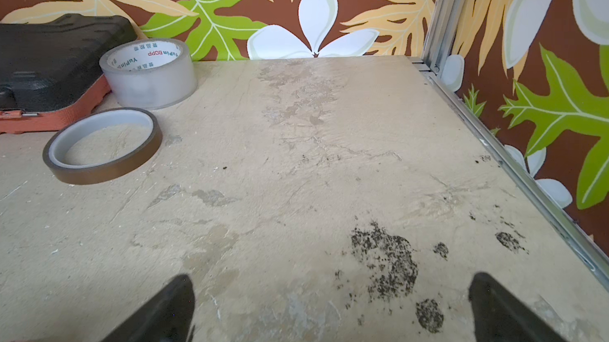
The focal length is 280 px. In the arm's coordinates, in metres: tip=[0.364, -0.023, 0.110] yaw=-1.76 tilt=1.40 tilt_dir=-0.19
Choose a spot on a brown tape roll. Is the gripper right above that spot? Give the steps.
Brown tape roll: pixel (74, 173)
Going straight down, the gripper lands: below the image
Gap right in the image: about -0.214 m
Gap up in the image: about 0.127 m
Image right, in the arm's axes = (cos(yaw), sin(yaw)) = (cos(-1.76), sin(-1.76)) = (-0.188, -0.982)
Image up, in the arm's axes = (-sin(yaw), cos(yaw)) = (0.982, -0.188)
Move = gap right * image right + gap up * image up = -0.214 * (-0.188, -0.982) + 0.127 * (0.982, -0.188) = (0.165, 0.186) m
New position = tip + move = (0.364, -0.023) + (0.165, 0.186) = (0.529, 0.163) m
Length of the move = sqrt(0.165^2 + 0.186^2) = 0.249 m
Lined up (within 0.02 m)? 0.249 >= 0.02, so no
